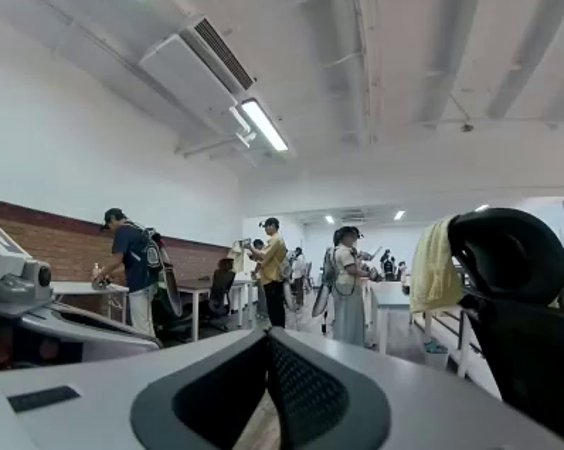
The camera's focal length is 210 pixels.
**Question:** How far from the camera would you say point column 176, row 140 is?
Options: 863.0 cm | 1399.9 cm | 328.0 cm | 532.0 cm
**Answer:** 328.0 cm

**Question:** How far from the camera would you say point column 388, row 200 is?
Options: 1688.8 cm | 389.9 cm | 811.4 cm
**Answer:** 389.9 cm

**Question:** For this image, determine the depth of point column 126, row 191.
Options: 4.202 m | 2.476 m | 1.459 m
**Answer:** 2.476 m

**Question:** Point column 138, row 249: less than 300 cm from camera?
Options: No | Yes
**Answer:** Yes

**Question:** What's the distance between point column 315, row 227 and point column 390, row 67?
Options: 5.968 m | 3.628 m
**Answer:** 3.628 m

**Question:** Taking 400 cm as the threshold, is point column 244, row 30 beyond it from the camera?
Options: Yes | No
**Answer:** No

